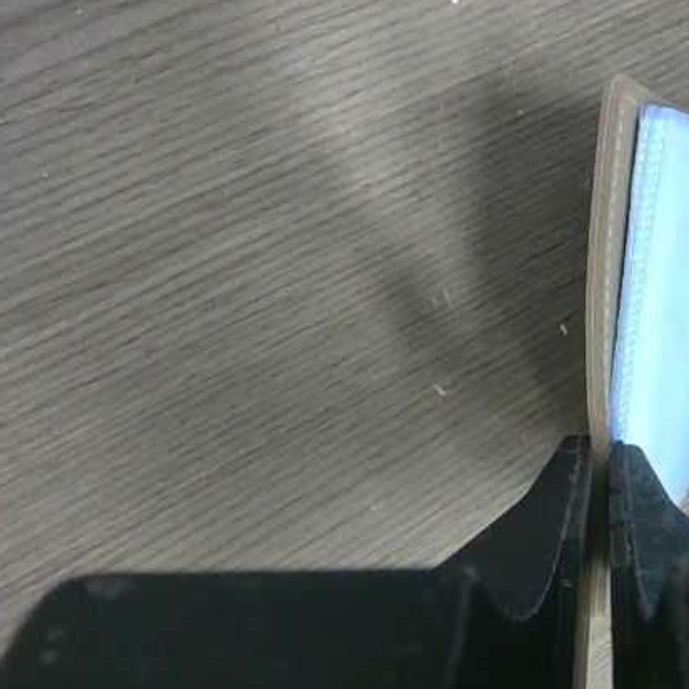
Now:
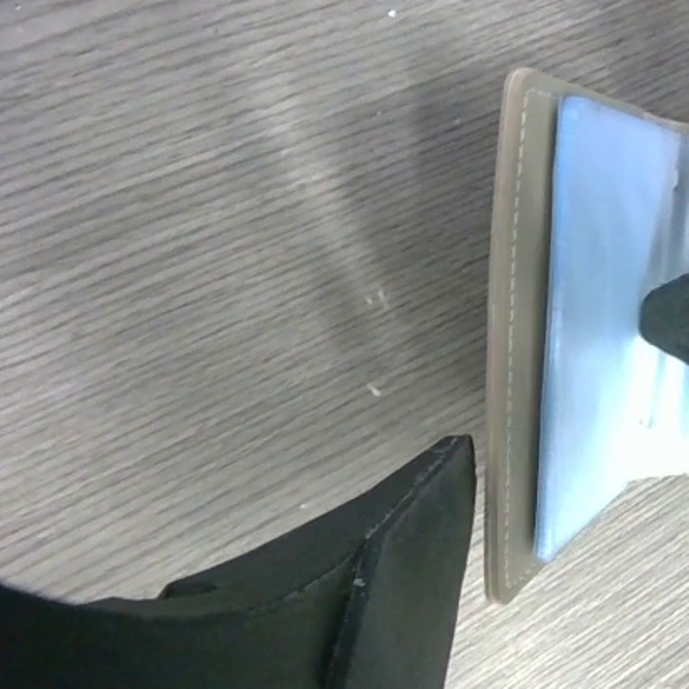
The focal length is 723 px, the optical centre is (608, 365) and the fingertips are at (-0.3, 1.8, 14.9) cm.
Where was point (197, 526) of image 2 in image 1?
[271, 533]
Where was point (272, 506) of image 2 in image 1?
[343, 509]
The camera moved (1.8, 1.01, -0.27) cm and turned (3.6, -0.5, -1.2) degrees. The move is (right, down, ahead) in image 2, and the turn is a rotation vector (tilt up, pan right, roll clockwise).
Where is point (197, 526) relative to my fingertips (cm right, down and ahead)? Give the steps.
Match in image 1: (271, 533)
Lens distortion: small
With the camera's turn undone = (271, 533) rotated by (-3.6, 0.5, 1.2) degrees = (269, 574)
Shift in x = 269 - 197 = 72 px
Pixels from centre = 269 - 608 = -339 px
Depth = (focal length * move right - pixels from centre * move ahead) / shift = (723 * 1.8 - (-339) * (-0.27)) / 72 = (1301.4 - 91.53) / 72 = 1209.87 / 72 = 16.8 cm
Right of the camera ~ -9.7 cm
Down from the camera ~ 3.8 cm
From the fingertips = (right, down, depth) - fingertips = (-9.7, 3.8, 16.8) - (-0.3, 1.8, 14.9) = (-9.4, 2.0, 1.9) cm
Between the fingers? no
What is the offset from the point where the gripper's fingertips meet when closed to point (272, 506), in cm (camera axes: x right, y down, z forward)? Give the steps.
Match in image 1: (343, 509)
Lens distortion: small
With the camera's turn undone = (343, 509) rotated by (-3.6, 0.5, 1.2) degrees = (343, 551)
Shift in x = 343 - 272 = 71 px
Pixels from centre = 343 - 608 = -265 px
Depth = (focal length * move right - pixels from centre * move ahead) / shift = (723 * 1.8 - (-265) * (-0.27)) / 71 = (1301.4 - 71.55) / 71 = 1229.85 / 71 = 17.3 cm
Right of the camera = (x - centre x) * depth / focal length = (272 - 608) * 17.3 / 723 = -8.0 cm
Down from the camera = (y - centre y) * depth / focal length = (506 - 365) * 17.3 / 723 = 3.4 cm
From the fingertips = (right, down, depth) - fingertips = (-8.0, 3.4, 17.3) - (-0.3, 1.8, 14.9) = (-7.7, 1.6, 2.4) cm
Between the fingers? no
